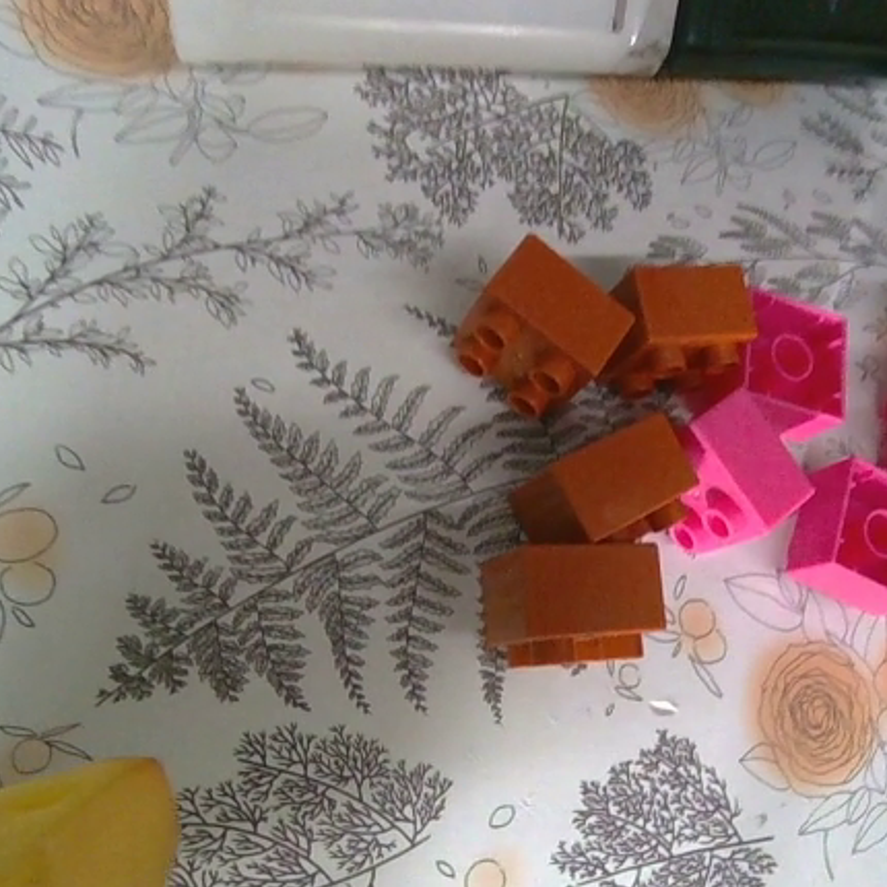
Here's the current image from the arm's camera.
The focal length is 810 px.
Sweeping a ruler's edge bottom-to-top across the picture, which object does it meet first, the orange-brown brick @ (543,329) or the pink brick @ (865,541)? the pink brick
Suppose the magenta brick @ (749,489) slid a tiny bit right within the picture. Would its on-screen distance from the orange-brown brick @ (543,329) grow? yes
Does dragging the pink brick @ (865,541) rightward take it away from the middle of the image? yes
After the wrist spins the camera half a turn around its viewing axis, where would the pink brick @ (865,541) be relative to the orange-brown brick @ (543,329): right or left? left
